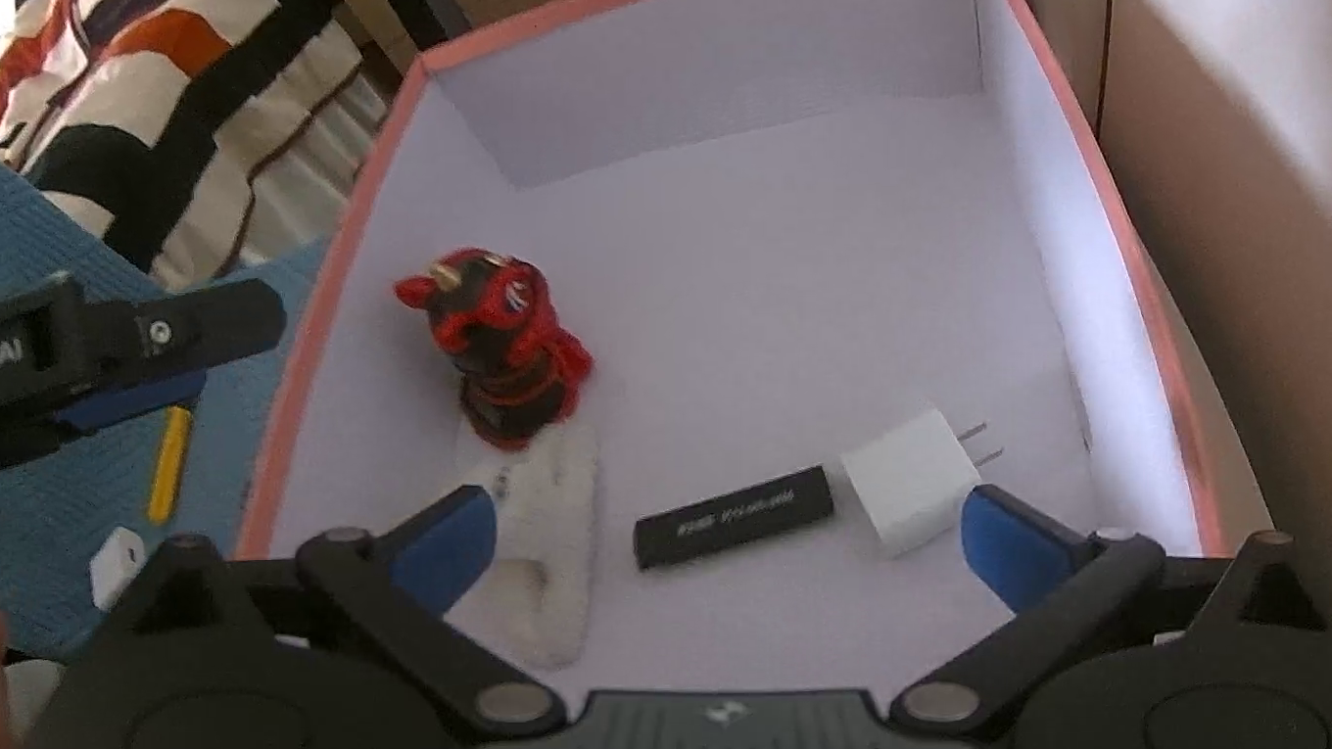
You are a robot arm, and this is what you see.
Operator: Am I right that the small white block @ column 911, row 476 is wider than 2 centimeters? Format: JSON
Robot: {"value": true}
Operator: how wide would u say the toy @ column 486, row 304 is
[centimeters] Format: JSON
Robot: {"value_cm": 5.1}
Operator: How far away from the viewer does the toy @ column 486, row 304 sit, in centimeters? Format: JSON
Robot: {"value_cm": 29.5}
